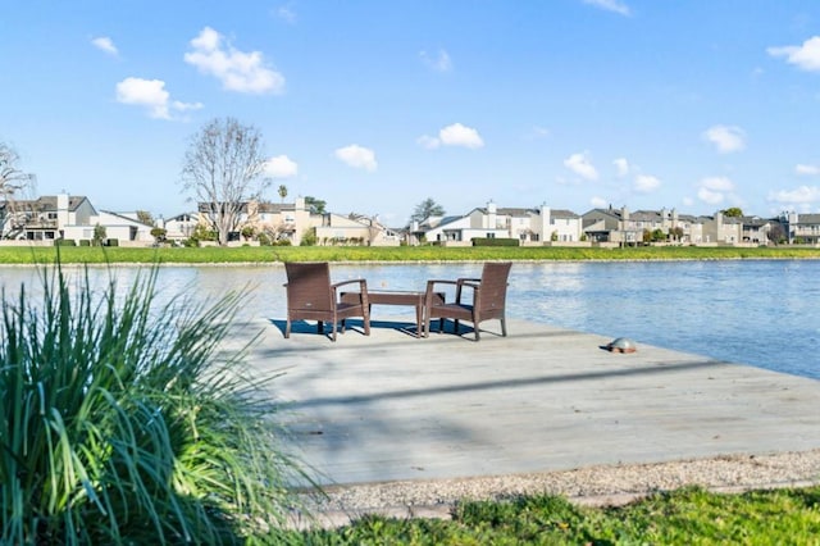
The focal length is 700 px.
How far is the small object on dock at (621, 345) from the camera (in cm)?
675.8
